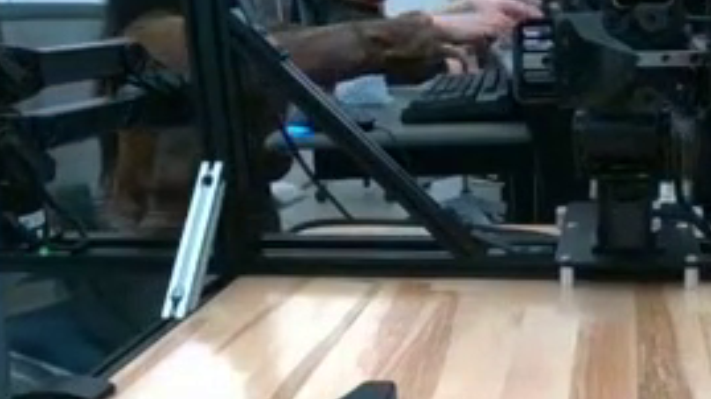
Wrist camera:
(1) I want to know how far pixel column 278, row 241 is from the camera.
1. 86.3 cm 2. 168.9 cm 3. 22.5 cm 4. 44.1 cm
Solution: 1
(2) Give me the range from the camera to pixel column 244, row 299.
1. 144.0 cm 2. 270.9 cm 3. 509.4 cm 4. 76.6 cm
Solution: 4
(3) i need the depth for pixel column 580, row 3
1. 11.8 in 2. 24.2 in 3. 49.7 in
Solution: 2
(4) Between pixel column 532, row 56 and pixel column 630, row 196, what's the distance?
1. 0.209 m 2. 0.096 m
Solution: 1
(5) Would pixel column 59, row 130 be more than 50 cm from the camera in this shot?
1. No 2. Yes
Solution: 2
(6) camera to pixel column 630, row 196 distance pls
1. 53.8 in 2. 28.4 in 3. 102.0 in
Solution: 2
